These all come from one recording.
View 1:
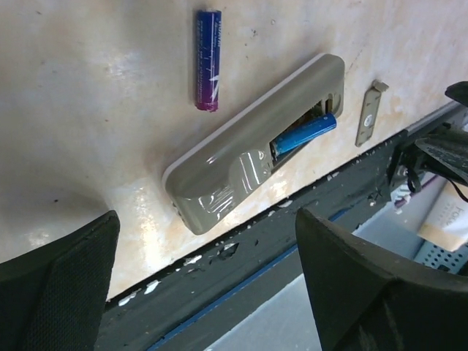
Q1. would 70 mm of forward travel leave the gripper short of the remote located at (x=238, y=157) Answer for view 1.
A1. No

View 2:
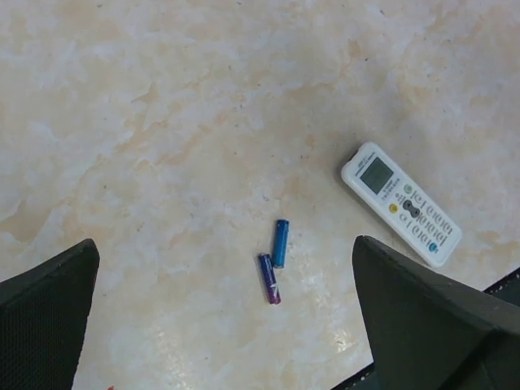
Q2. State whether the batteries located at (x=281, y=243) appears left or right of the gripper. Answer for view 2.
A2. Right

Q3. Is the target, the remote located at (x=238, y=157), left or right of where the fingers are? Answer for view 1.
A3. Right

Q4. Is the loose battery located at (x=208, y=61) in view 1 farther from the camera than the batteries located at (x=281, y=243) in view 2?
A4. No

